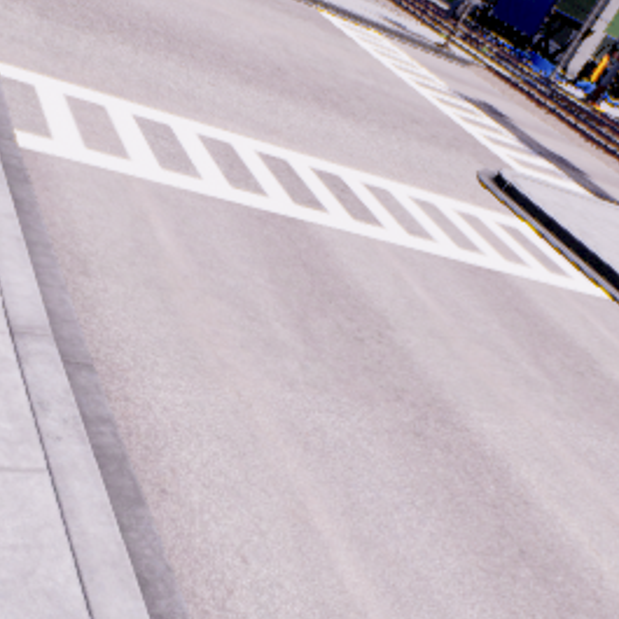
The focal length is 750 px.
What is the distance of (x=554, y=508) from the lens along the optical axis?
24.3 ft

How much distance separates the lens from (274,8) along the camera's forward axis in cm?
2700

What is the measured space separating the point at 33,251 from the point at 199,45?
1187 cm

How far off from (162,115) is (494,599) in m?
9.18

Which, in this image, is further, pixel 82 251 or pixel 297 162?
pixel 297 162

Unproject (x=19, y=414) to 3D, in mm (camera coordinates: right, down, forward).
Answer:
(-1879, 663, 4599)

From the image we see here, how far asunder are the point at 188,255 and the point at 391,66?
20111mm

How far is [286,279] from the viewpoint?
360 inches

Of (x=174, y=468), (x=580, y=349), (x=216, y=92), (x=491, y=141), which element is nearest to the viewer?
(x=174, y=468)

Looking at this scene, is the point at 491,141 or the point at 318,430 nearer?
the point at 318,430

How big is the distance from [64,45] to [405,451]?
9776mm

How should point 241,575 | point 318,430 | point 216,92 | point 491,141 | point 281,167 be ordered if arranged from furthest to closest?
point 491,141 → point 216,92 → point 281,167 → point 318,430 → point 241,575

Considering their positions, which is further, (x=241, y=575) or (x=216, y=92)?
(x=216, y=92)

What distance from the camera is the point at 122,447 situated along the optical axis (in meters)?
5.11

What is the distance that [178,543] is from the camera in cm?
466

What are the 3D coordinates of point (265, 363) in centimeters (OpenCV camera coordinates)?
(-45, 54, 723)

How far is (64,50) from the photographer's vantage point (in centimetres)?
1301

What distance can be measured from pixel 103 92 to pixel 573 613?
32.2ft

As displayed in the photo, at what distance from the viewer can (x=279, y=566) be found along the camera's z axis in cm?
492

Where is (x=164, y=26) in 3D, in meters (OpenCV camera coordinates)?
(-3.32, -5.92, 17.75)

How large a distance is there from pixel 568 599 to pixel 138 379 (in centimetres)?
393

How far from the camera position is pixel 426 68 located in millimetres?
30197

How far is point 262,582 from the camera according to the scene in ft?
15.5
